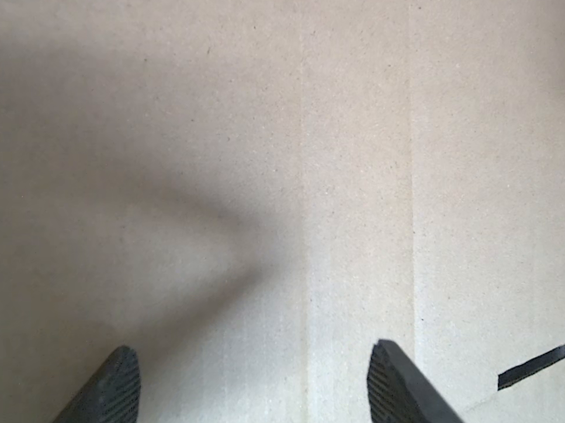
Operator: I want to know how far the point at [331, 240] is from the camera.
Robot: In camera coordinates, the point at [331, 240] has a depth of 131mm.
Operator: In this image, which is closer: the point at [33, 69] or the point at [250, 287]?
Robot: Of the point at [33, 69] and the point at [250, 287], the shallower in depth is the point at [33, 69].
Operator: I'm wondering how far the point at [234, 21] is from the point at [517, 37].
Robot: The segment joining the point at [517, 37] and the point at [234, 21] has a length of 141mm.
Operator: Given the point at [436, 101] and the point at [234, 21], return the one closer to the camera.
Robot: Of the point at [436, 101] and the point at [234, 21], the camera is closer to the point at [234, 21].
